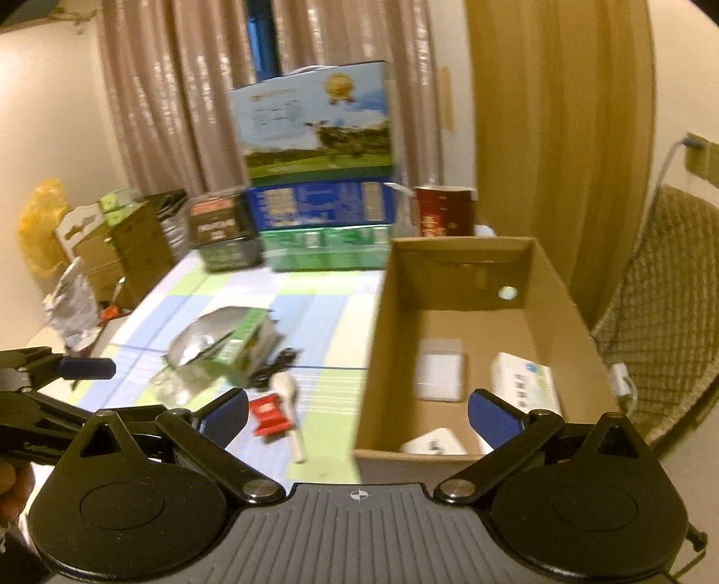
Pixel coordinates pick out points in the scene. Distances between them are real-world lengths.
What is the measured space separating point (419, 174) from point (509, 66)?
0.971 meters

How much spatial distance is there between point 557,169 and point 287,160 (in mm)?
602

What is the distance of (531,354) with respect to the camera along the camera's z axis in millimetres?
428

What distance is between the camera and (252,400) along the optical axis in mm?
419

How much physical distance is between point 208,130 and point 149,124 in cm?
44.5

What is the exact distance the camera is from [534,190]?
0.684 meters

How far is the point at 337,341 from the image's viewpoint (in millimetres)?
509

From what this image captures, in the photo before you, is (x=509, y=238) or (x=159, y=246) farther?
(x=159, y=246)

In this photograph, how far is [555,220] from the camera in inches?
28.30

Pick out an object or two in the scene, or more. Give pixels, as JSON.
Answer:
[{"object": "cardboard box", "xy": [382, 341]}]

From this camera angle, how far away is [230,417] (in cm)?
10.5

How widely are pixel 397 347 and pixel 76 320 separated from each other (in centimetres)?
126.8

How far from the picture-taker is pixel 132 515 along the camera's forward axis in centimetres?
4.1

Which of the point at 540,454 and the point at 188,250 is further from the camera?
the point at 188,250

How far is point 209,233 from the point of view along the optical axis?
659 mm

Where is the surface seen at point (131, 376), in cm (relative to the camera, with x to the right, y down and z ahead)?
(-40.0, 11.5, 49.2)

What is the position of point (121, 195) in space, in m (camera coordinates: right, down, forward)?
(-1.118, -0.548, 1.236)

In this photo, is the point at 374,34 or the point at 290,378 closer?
the point at 290,378
